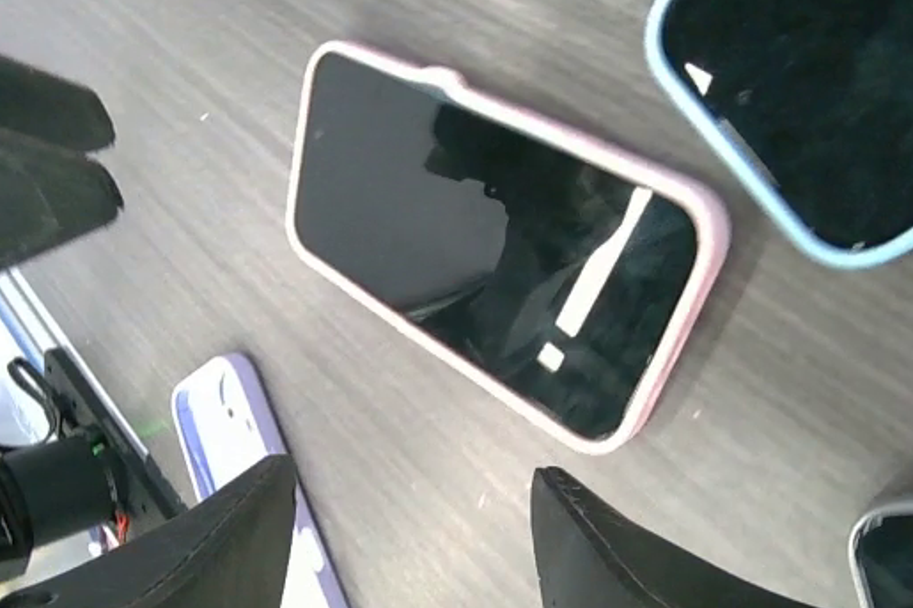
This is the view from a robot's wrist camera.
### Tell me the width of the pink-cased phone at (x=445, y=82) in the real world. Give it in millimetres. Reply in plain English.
The pink-cased phone at (x=445, y=82) has a width of 78 mm.

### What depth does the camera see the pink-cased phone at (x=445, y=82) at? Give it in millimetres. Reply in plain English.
From where the picture was taken, the pink-cased phone at (x=445, y=82) is about 197 mm away.

